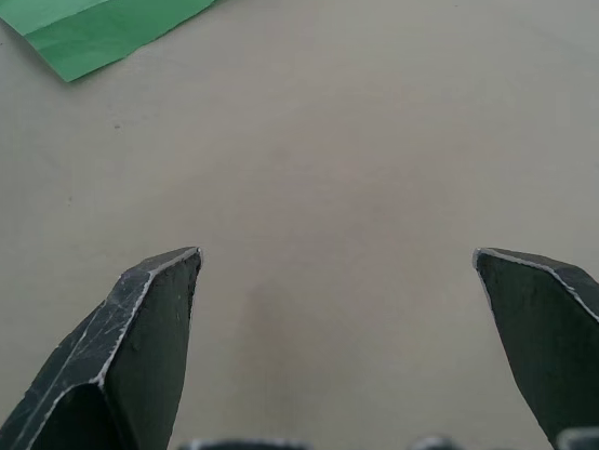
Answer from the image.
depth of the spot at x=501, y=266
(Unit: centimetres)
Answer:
9.1 cm.
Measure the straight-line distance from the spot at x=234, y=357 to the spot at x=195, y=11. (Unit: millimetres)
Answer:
158 mm.
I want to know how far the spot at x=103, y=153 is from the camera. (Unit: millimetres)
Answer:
155 mm.
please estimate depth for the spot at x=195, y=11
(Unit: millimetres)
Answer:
194 mm.
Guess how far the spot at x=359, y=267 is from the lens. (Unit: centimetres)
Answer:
13.1 cm.
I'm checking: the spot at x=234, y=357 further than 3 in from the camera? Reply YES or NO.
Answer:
YES.
